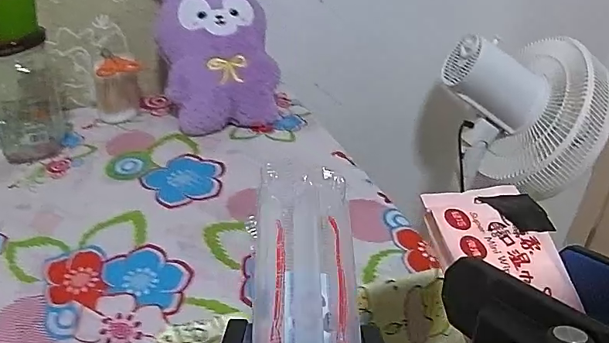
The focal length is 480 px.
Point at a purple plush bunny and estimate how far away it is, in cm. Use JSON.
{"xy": [209, 25], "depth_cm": 51.7}
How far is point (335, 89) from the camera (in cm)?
75.5
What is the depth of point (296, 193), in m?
0.128
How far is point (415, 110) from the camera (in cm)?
84.0
